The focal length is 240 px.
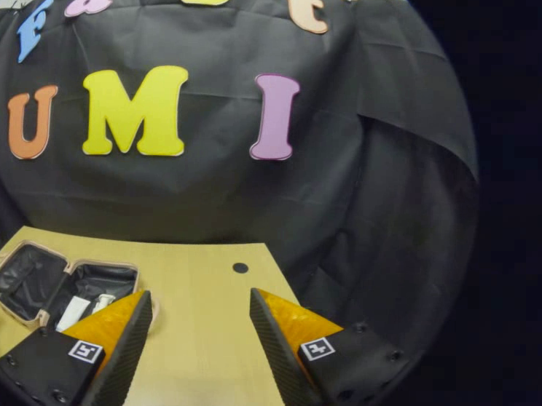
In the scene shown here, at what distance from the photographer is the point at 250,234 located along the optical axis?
2.994ft

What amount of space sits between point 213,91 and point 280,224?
0.60 meters

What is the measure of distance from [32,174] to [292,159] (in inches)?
38.71

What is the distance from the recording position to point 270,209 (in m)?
0.90

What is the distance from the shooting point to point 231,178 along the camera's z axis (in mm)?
796

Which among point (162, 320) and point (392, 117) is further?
point (392, 117)

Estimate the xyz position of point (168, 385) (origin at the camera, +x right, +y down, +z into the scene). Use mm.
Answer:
(-167, 431, 318)

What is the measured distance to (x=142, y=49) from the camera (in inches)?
21.34

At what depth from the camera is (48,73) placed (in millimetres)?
440

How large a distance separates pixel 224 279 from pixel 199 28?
956 mm

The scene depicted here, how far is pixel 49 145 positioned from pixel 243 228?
81.3cm

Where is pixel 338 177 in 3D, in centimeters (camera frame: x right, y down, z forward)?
(28.2, -11.8, 95.6)

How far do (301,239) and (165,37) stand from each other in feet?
3.33

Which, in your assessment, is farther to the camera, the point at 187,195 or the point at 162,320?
the point at 187,195

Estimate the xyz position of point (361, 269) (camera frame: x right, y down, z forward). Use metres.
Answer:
(0.434, 0.327, 1.006)

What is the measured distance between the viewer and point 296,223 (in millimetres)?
972

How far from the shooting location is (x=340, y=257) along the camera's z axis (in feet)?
3.60

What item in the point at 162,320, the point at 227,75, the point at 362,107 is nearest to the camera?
the point at 162,320

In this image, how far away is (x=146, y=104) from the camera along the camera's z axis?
0.61 m

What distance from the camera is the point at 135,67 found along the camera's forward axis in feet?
1.82

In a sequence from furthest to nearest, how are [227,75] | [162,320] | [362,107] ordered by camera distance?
1. [362,107]
2. [227,75]
3. [162,320]

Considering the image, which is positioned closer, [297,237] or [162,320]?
[162,320]

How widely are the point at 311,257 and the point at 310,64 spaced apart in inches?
35.94
